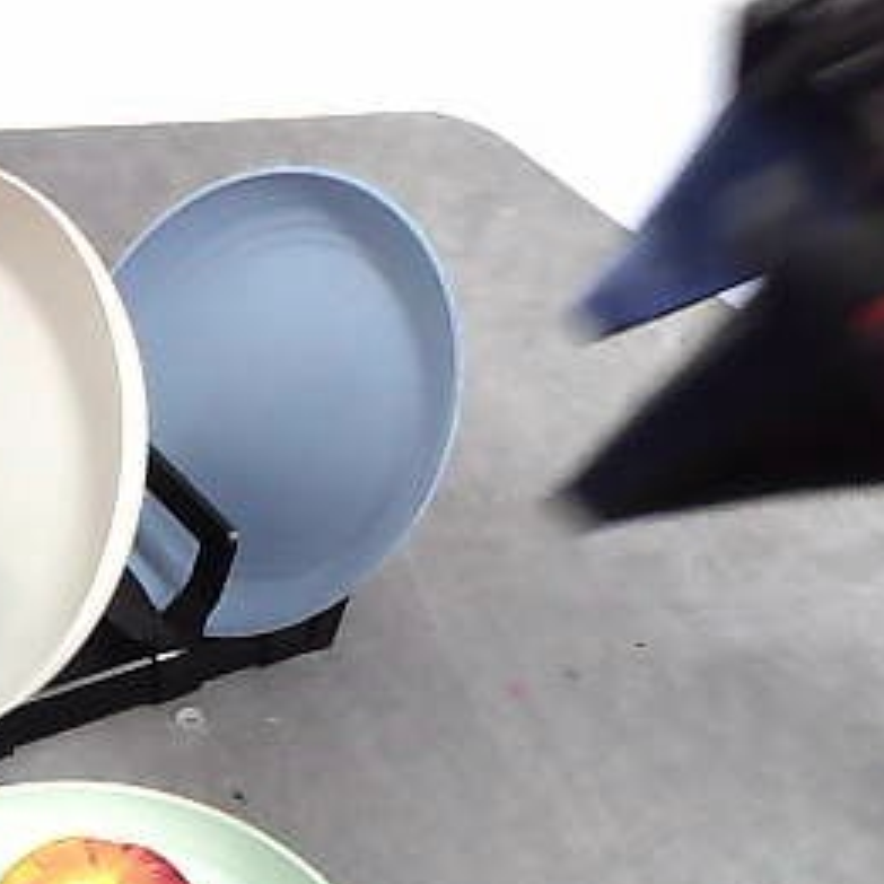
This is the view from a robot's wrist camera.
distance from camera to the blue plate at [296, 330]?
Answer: 64.3 centimetres
